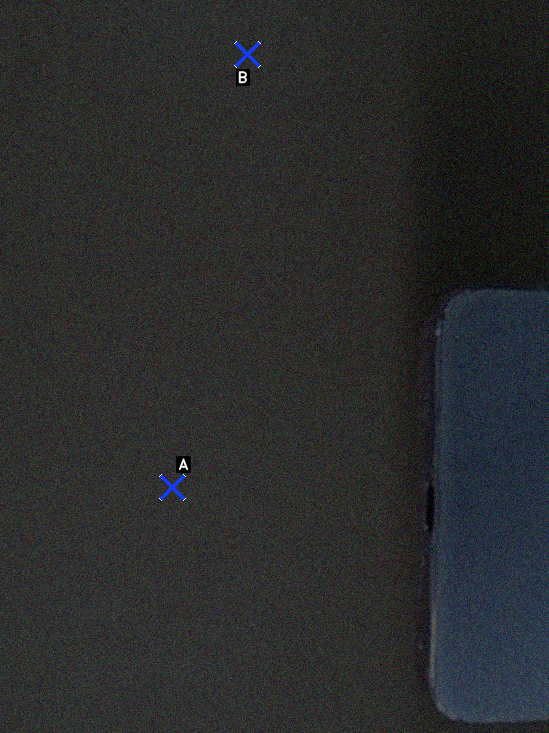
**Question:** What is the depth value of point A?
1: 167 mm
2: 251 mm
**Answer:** 1

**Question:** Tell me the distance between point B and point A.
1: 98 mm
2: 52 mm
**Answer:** 1

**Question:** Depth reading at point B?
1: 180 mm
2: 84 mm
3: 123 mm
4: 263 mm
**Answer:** 1

